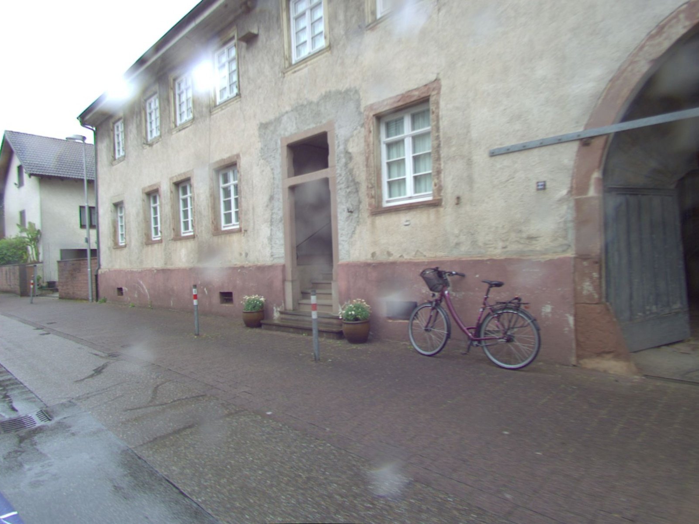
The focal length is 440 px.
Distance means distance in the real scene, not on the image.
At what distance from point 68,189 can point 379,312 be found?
24955 millimetres

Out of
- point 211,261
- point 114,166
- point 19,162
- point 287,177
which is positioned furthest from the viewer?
point 19,162

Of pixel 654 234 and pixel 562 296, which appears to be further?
pixel 654 234

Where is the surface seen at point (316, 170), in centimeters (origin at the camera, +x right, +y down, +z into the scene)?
(-75, -195, 960)

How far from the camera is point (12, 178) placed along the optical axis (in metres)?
26.7

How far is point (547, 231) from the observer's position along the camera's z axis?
212 inches

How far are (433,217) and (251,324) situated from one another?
4.28 m

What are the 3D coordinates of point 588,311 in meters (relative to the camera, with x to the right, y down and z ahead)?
(2.64, 0.53, 5.04)

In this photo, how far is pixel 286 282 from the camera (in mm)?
8564

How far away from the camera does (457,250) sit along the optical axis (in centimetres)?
612

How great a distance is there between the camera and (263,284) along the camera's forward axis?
8.91m

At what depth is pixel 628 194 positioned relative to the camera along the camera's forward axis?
5.41m

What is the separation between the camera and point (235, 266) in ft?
31.5

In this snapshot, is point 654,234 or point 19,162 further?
point 19,162

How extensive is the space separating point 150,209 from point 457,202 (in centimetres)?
1049

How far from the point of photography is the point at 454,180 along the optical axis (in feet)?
20.1

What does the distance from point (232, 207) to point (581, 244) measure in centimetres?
807

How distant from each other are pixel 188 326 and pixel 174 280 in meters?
2.94

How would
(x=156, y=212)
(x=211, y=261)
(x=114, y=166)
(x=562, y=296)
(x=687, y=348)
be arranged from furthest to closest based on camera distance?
(x=114, y=166) → (x=156, y=212) → (x=211, y=261) → (x=687, y=348) → (x=562, y=296)

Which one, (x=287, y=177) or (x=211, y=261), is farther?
(x=211, y=261)

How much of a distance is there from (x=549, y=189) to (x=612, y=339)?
5.77 ft

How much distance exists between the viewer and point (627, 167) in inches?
211

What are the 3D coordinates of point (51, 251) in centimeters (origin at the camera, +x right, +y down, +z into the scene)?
(-1704, -57, 2374)
